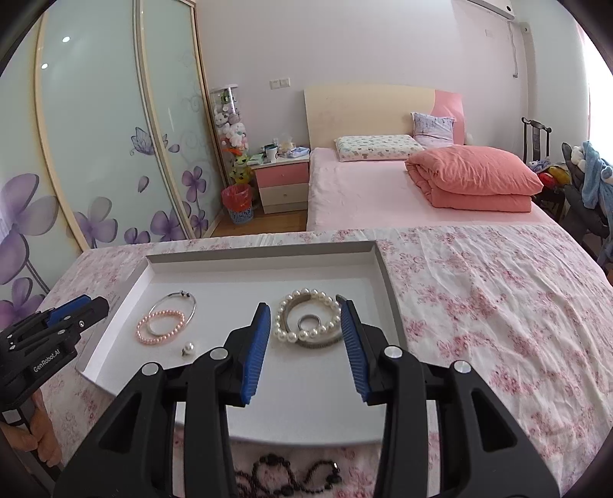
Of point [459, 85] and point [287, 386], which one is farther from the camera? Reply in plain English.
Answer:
Point [459, 85] lies farther out.
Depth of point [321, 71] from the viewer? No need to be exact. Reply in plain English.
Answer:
160 centimetres.
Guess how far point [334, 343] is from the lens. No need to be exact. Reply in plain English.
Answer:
Roughly 20 centimetres.
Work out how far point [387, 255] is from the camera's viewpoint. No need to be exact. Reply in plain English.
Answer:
Depth: 29 centimetres.
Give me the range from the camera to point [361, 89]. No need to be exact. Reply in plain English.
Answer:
Maybe 163 centimetres.
